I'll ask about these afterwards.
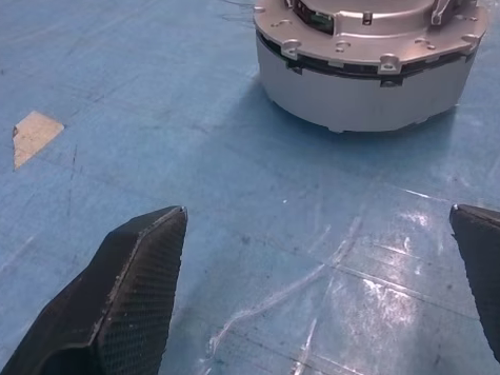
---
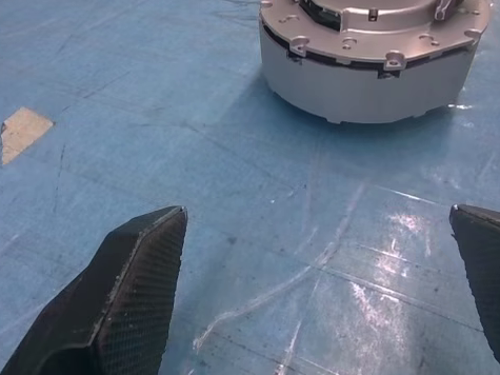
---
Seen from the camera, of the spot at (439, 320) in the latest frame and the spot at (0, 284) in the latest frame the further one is the spot at (0, 284) in the latest frame.
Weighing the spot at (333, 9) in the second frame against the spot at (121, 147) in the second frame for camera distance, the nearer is the spot at (333, 9) in the second frame.
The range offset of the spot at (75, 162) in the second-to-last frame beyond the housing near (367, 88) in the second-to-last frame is 0.037 meters.
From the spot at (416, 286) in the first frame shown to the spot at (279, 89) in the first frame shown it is 0.092 meters.
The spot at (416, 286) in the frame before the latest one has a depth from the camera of 0.129 meters.
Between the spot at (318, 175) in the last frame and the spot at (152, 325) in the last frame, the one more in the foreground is the spot at (152, 325) in the last frame.
